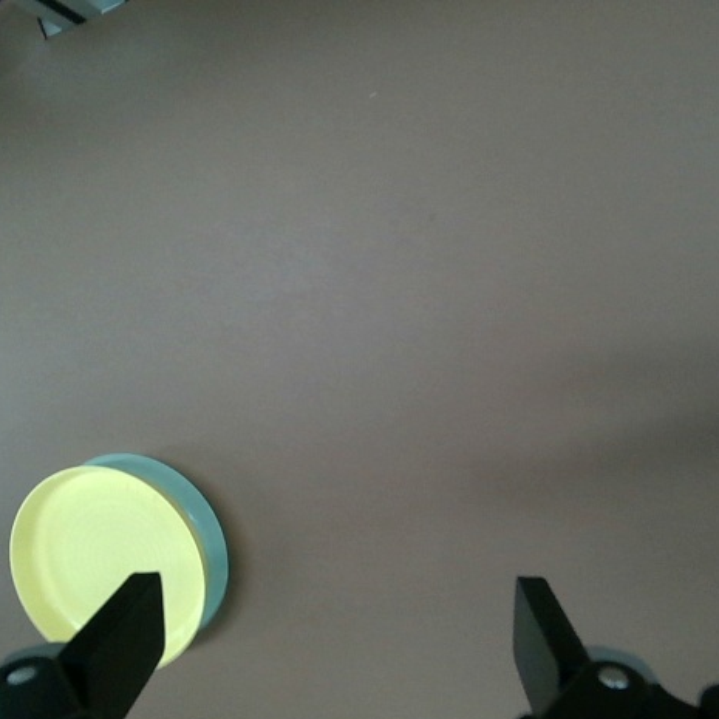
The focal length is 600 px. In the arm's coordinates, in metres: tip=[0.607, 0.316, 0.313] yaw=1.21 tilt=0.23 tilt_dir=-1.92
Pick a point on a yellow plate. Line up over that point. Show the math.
Yellow plate: at (92, 526)
Where the gripper would land: (458, 405)
Offset right in the picture ≈ -0.318 m
Offset up in the picture ≈ -0.114 m
Picture right, in the arm's axes = (cos(yaw), sin(yaw)) = (cos(1.21), sin(1.21)) = (0.353, 0.936)
Picture up, in the arm's axes = (-sin(yaw), cos(yaw)) = (-0.936, 0.353)
Move = offset right · picture right + offset up · picture up = -0.318 · (0.353, 0.936) + (-0.114) · (-0.936, 0.353) = (-0.006, -0.338) m
New position = tip + move = (0.607, 0.316) + (-0.006, -0.338) = (0.601, -0.022) m
Distance to move = √((-0.006)² + (-0.338)²) = 0.338 m
Lined up already (within 0.02 m)? 0.338 ≥ 0.02, so no
